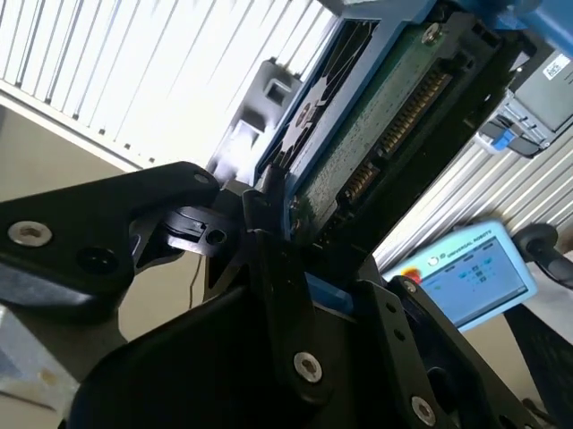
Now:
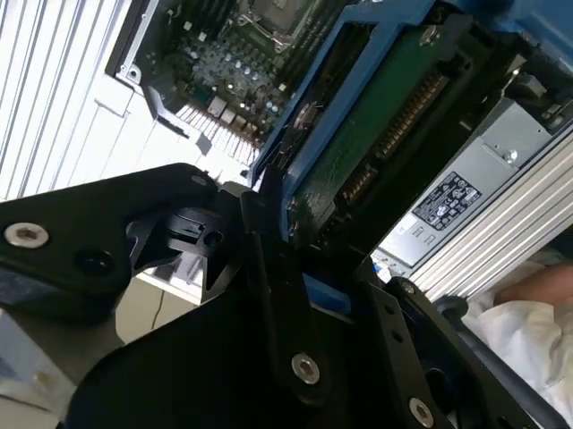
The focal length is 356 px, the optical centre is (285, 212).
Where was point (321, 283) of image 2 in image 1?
on the gripper
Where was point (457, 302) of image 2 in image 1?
[544, 232]
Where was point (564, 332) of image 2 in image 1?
out of view
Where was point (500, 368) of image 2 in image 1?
out of view
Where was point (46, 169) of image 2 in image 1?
[75, 56]
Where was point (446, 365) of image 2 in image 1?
on the gripper
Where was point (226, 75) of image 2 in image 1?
out of view
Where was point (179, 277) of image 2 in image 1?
hidden
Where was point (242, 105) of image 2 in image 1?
out of view
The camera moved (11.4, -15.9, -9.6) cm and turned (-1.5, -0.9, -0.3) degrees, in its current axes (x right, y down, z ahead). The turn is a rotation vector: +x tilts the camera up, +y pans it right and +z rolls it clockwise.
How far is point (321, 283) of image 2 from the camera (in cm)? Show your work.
Same point in image 1: it moves with the camera, so can't triangulate
Depth ≈ 10.9 cm
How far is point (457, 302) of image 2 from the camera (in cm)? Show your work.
Same point in image 1: (544, 232)
Lens distortion: small
Corrected for the turn = (544, 232) rotated by (1.5, 0.9, 0.3) degrees = (552, 224)
Disparity in x = 552 - 457 = 95 px
Pixels from centre = 552 - 285 = 267 px
Depth = (focal length * move right - pixels from centre * move ahead) / disparity = (356 * 11.4 - 267 * (-9.6)) / 95 = (4058.4 - (-2563.2)) / 95 = 6621.6 / 95 = 69.7 cm
